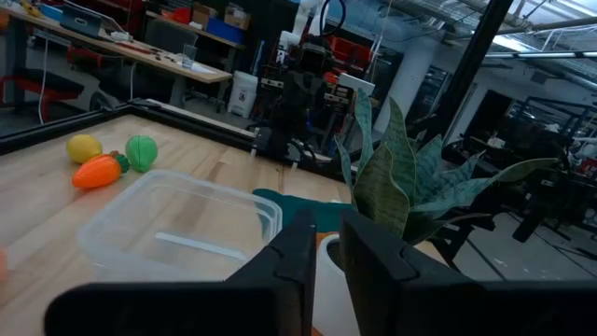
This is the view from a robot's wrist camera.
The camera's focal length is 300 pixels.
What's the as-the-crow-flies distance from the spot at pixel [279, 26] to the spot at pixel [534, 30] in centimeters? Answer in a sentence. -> As the crow flies, the spot at pixel [279, 26] to the spot at pixel [534, 30] is 349.2 cm.
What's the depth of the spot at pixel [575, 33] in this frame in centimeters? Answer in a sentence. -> From the lens, the spot at pixel [575, 33] is about 391.9 cm away.
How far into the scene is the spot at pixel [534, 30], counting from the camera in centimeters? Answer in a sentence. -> The range from the camera to the spot at pixel [534, 30] is 404.7 cm.
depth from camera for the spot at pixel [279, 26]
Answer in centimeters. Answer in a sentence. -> The distance between the camera and the spot at pixel [279, 26] comes out to 437.0 cm.
